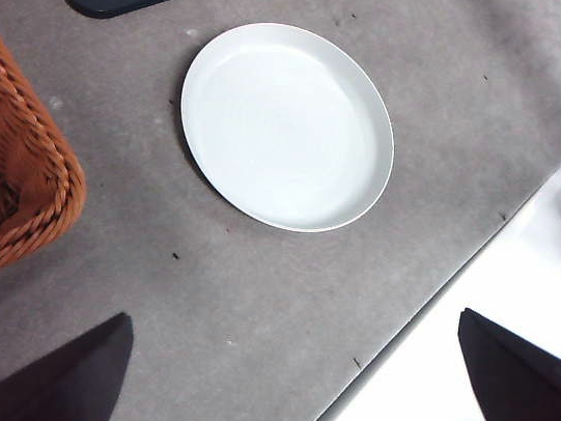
Q: Ignoring the half of the frame that the part of the wicker basket at x=21, y=177 is in, which half remains to look at, left or right?
A: right
Q: Which side of centre would the wicker basket at x=21, y=177 appear on in a copy of this photo wrongly mirrored left-to-right once, left or right?
A: right
